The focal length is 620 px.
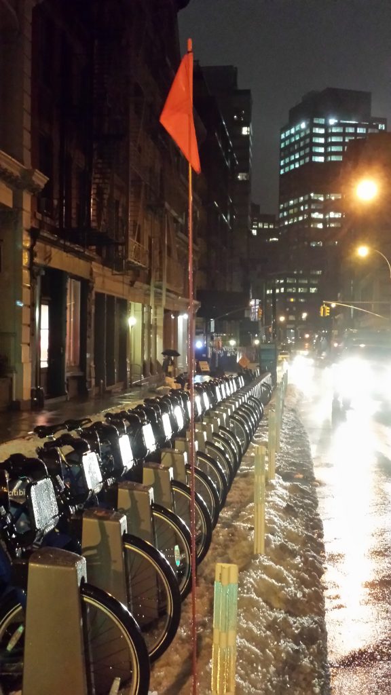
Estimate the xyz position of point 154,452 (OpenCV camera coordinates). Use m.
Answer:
(-0.41, 1.05, 6.18)

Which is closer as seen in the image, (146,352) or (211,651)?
(211,651)

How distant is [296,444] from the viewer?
12414 millimetres

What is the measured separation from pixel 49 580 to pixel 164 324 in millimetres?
33155

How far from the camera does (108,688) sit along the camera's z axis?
3338 mm

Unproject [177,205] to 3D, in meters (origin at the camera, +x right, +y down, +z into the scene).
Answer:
(-1.11, -8.70, 37.84)

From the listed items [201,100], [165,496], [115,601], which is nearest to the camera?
[115,601]

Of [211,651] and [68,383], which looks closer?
[211,651]

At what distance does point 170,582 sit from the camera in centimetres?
353

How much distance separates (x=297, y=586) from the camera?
5082 mm

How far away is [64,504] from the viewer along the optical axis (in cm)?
394

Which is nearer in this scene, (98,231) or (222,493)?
(222,493)

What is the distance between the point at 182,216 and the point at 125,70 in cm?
1704

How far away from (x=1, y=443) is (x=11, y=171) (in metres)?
8.23

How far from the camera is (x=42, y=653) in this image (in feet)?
9.17

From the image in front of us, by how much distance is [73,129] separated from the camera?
19.2 metres

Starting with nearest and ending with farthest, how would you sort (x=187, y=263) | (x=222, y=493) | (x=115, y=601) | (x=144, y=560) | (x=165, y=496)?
(x=115, y=601)
(x=144, y=560)
(x=165, y=496)
(x=222, y=493)
(x=187, y=263)

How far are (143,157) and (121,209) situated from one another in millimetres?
4484

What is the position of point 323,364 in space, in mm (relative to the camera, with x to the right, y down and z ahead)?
(14514, 1886, 69812)

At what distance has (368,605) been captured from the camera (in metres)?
5.12

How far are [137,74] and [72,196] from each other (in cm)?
827

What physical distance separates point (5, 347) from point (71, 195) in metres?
5.99

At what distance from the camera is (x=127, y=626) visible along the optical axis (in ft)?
9.31
